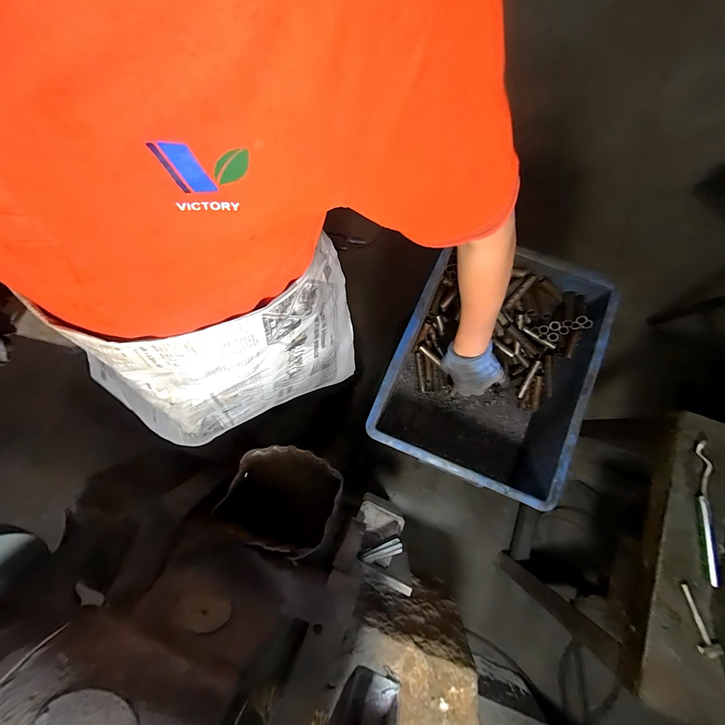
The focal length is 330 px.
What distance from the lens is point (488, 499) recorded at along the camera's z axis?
1147 mm

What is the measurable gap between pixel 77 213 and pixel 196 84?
0.100 meters

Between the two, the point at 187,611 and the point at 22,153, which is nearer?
the point at 22,153

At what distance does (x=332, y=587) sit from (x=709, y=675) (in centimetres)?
65.7

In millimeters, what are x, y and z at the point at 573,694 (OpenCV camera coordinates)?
(682, 1074, 1063)

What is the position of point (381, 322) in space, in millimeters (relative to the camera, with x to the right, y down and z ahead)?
(71, -147, 1209)

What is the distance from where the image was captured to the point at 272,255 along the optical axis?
0.257m

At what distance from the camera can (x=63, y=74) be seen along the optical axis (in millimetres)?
131

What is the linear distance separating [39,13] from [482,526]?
1360mm

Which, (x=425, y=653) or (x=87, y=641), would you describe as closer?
(x=87, y=641)

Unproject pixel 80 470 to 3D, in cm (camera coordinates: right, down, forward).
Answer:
(-149.0, 57.3, 175.6)

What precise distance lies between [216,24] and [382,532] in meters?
0.613

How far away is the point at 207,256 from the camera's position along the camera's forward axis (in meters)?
0.229

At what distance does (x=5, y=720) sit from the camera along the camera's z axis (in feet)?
0.760

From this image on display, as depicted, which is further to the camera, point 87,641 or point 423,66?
point 87,641

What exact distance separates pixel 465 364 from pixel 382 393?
13.9 cm

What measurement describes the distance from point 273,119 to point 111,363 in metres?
0.266

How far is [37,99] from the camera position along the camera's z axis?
0.137 metres

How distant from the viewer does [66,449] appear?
174.6 cm

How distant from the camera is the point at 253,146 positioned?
0.173 m

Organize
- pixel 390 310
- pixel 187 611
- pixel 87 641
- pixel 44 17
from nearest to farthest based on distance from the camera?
pixel 44 17
pixel 87 641
pixel 187 611
pixel 390 310

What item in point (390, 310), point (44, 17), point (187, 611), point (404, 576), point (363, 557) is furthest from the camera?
point (390, 310)

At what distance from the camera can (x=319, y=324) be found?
432 millimetres
